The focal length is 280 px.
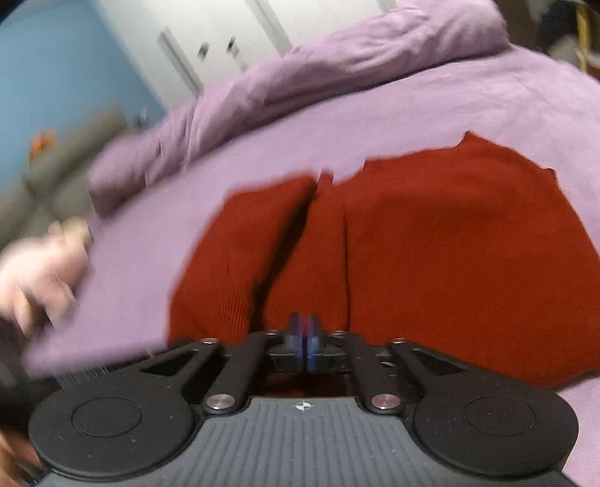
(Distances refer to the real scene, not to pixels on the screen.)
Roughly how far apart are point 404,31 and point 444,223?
25.58 inches

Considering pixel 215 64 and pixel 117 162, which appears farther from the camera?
pixel 215 64

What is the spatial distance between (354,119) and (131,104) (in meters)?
2.14

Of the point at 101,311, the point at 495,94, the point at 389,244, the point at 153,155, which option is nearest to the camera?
the point at 389,244

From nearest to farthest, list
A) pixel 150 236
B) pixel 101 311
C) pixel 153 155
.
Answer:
pixel 101 311
pixel 150 236
pixel 153 155

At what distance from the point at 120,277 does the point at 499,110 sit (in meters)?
0.69

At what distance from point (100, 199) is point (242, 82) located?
747mm

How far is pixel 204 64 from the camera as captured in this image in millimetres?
1688

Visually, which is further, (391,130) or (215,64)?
(215,64)

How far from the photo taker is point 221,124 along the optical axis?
70.5cm

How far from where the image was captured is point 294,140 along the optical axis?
49.5 cm

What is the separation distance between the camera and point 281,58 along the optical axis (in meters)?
0.60

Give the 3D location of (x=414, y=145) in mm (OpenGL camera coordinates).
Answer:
(131, 130, -299)

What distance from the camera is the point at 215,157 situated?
707 mm

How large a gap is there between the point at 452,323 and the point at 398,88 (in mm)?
517

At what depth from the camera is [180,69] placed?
1.72 meters

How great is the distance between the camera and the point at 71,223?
1.05 m

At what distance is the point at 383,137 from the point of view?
0.35 metres

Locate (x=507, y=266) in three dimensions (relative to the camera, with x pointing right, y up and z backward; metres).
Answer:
(0.122, -0.007, -0.137)

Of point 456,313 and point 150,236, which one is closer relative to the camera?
point 456,313

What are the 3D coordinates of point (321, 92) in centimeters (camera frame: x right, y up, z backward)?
(4.3, 40.5, -61.8)

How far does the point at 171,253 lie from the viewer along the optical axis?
407 mm

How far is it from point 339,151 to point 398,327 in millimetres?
298
